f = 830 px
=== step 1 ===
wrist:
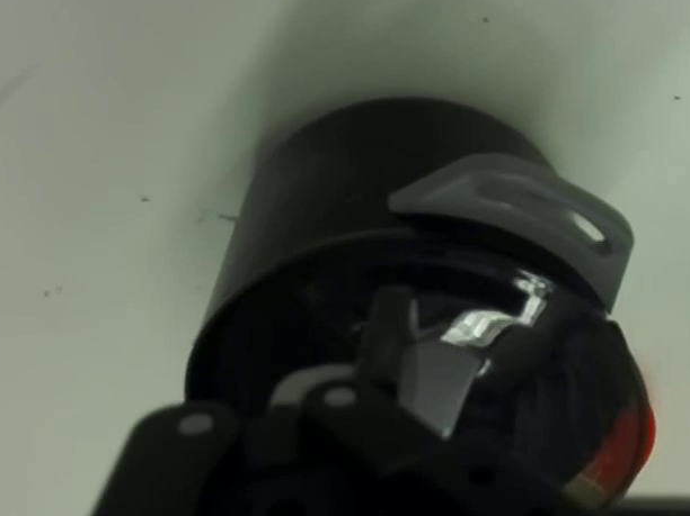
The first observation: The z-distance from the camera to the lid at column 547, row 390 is 0.208 m.
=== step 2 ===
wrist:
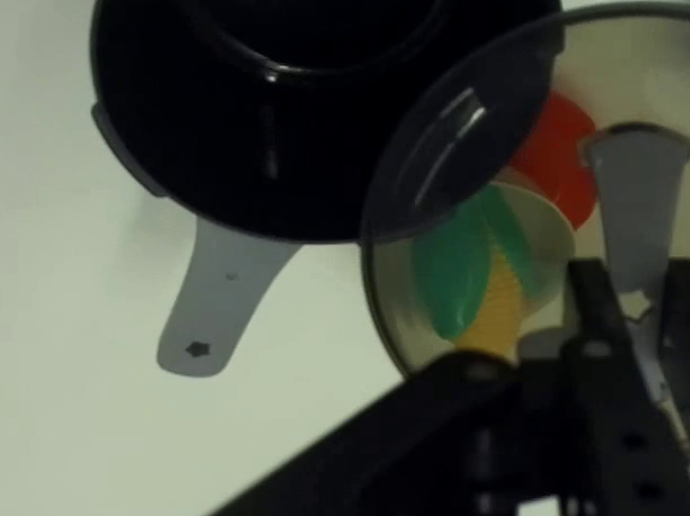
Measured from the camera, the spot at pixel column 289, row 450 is 0.444 m away.
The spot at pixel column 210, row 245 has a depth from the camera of 0.252 m.
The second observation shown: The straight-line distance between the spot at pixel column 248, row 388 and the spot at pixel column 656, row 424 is 0.328 m.
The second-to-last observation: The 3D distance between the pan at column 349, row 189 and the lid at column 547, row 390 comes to 0.072 m.
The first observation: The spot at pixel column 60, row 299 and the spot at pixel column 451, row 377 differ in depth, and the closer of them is the spot at pixel column 451, row 377.
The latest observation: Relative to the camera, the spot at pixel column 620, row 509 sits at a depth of 0.084 m.
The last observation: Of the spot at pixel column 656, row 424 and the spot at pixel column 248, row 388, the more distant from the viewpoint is the spot at pixel column 248, row 388.
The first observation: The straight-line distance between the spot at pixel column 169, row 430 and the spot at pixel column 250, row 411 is 0.111 m.
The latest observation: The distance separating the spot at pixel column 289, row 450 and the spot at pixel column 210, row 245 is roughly 0.218 m.
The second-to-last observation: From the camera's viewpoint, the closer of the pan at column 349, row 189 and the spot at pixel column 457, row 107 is the pan at column 349, row 189.
